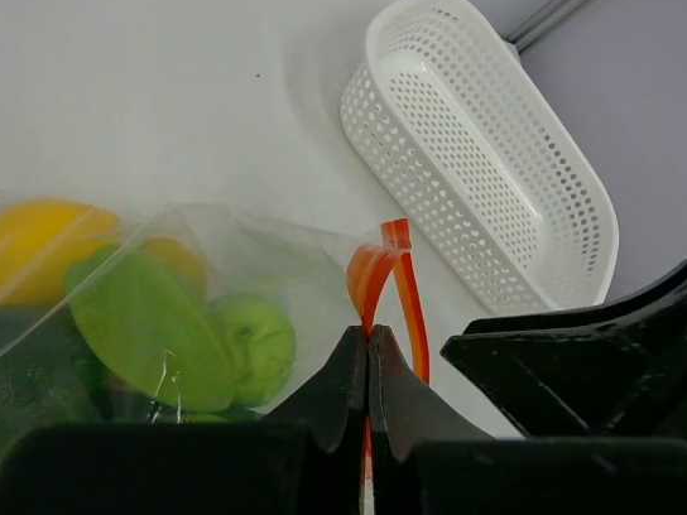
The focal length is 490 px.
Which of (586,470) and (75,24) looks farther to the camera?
(75,24)

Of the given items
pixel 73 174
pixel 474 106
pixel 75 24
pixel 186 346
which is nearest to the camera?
pixel 186 346

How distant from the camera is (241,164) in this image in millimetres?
409

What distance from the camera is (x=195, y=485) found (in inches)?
1.25

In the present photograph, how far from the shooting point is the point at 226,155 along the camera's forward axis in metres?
0.404

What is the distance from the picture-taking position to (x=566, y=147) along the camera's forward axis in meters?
0.578

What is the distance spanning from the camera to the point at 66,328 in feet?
0.840

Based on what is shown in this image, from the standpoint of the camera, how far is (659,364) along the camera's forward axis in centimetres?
18.2

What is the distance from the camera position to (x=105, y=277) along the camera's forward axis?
0.876 ft

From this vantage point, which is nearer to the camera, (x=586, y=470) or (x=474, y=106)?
(x=586, y=470)

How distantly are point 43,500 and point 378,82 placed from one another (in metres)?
0.408

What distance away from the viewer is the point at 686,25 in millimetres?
613

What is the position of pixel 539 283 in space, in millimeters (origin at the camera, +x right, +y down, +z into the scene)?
(232, 31, 571)

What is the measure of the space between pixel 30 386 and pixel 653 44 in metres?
0.776

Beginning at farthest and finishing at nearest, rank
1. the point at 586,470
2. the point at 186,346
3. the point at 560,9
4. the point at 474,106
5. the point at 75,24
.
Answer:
the point at 560,9, the point at 474,106, the point at 75,24, the point at 186,346, the point at 586,470

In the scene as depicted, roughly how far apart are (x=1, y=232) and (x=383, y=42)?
0.363m

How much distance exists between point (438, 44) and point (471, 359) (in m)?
0.448

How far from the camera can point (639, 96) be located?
0.658 m

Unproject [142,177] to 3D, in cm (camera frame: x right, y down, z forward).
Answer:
(-14.3, -5.7, 35.8)

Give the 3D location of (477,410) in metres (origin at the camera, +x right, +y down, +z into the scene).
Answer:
(0.129, 0.147, 0.462)

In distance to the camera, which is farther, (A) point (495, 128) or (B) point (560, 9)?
(B) point (560, 9)

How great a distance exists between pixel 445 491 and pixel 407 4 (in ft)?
1.673

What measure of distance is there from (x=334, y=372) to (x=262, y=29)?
0.446 metres
